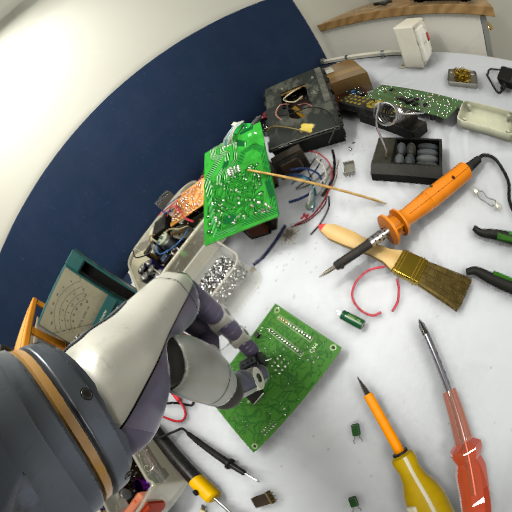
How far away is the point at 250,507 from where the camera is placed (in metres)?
0.13

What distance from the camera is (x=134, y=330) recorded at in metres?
0.08

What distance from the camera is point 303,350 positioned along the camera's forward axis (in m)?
0.20

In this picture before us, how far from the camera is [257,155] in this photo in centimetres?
28.7

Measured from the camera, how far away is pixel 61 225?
0.38 m

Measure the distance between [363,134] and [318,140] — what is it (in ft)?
0.25

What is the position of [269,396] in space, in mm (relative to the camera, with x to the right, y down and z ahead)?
(12, 125, 186)

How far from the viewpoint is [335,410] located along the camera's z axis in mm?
161

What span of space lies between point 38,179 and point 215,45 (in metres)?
0.51

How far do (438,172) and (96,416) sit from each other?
31.7 cm

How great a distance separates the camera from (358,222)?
0.809ft

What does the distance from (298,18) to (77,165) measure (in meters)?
0.78

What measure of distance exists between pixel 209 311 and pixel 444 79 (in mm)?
586

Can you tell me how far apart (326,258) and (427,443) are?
20.5 centimetres

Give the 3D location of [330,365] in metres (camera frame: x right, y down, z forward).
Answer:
(0.065, 0.096, 0.186)

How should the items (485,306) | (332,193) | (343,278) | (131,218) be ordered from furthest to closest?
(131,218), (332,193), (343,278), (485,306)

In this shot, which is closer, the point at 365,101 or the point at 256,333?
the point at 256,333

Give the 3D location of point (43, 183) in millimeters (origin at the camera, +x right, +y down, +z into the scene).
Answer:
(-428, -146, 328)

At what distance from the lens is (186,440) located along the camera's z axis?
21.1 cm

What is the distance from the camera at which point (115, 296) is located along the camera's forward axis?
0.30 metres

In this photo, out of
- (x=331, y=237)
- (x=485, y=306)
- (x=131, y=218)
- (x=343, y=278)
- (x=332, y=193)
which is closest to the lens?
(x=485, y=306)

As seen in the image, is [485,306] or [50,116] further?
[50,116]

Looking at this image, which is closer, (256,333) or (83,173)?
(256,333)
